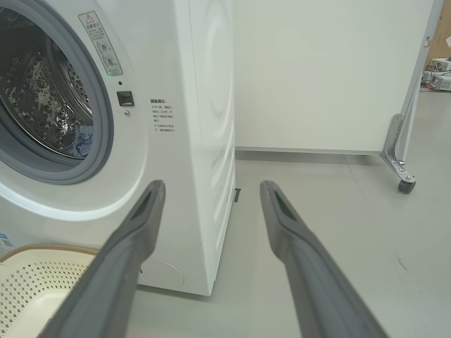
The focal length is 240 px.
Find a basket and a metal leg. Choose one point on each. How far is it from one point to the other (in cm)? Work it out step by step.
Basket: pixel (3, 317), depth ≈ 48.0 cm
Metal leg: pixel (388, 155), depth ≈ 84.4 cm
Gap across the image ≈ 112.9 cm
Depth gap = 84.4 − 48.0 = 36.4 cm
Total distance = √(gap across the image² + depth gap²) = √(112.9² + 36.4²) = 118.6 cm
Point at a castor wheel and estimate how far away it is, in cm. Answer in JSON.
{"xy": [406, 186], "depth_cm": 74.0}
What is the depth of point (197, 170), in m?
0.356
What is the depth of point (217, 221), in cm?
52.2
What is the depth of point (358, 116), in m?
0.815
